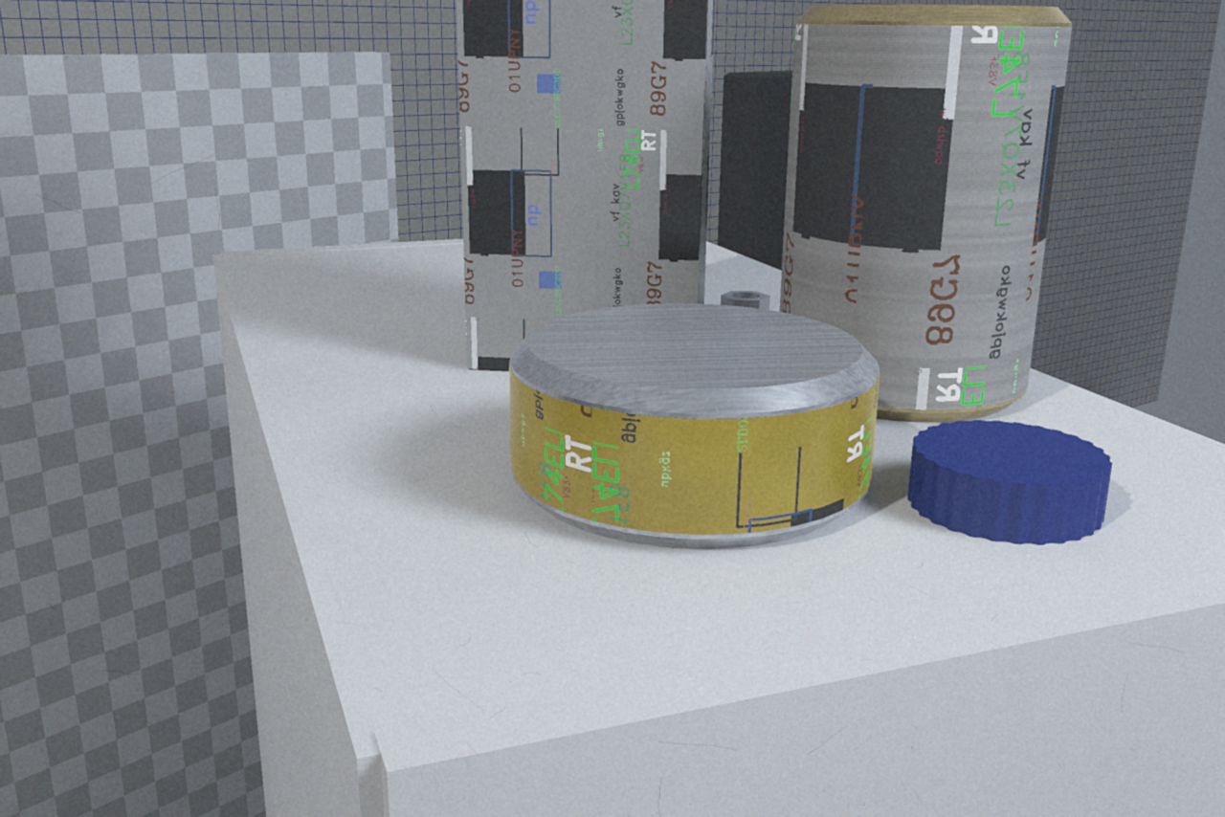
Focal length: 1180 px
**How far back from the lens is the can located at (693, 423) in millimetres?**
235 mm

**The cap located at (1009, 481) nearer to the lens than the surface at (784, 138)? True or false?**
true

**the depth at the surface at (291, 561) in millimetres?**
265 mm

**How far off is the surface at (1004, 241) from whoever took this picture in millimetres?**
313 mm

**Find the depth of the surface at (757, 522). Report lengths in millimetres.**
243 mm

**Does the surface at (69, 476) fall at a range of less than 1000 mm from the camera? True or false?**
true

**Compute the norm of the vector from the can located at (693, 423) to the cap located at (1009, 481). Report lengths in millimetres.**
70 mm

**How much more distant than the surface at (895, 265) is the surface at (1052, 370) in millimetres?**
4044 mm

